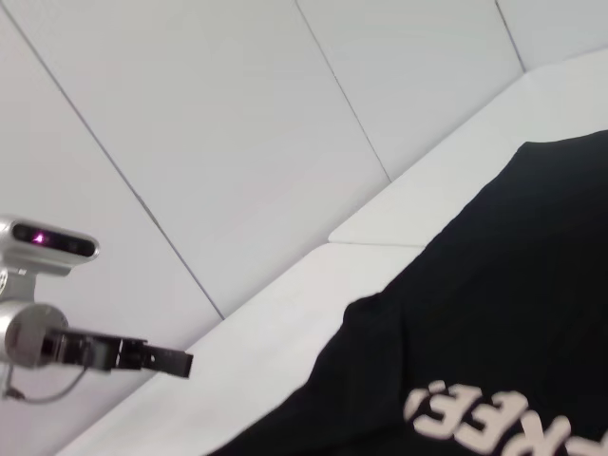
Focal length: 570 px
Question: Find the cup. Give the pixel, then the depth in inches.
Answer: no cup visible

Question: Tell me the distance from the camera to point 513,434. Give it in inches.
Answer: 15.3 in

Question: At which pixel can you see the shirt, and how far away, in inches?
Answer: 513,314, 20.0 in

